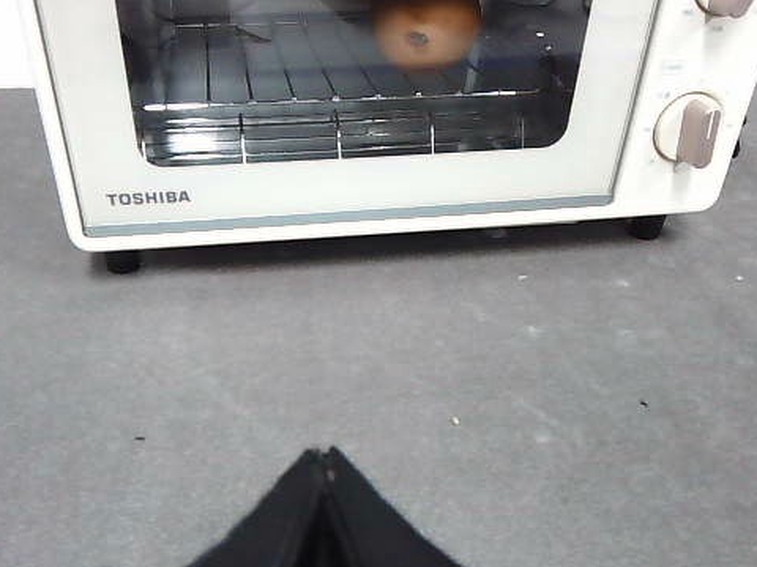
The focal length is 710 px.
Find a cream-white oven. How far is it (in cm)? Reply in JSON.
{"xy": [570, 114], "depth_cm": 37.4}
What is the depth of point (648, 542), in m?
0.254
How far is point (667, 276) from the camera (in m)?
0.405
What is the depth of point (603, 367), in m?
0.336
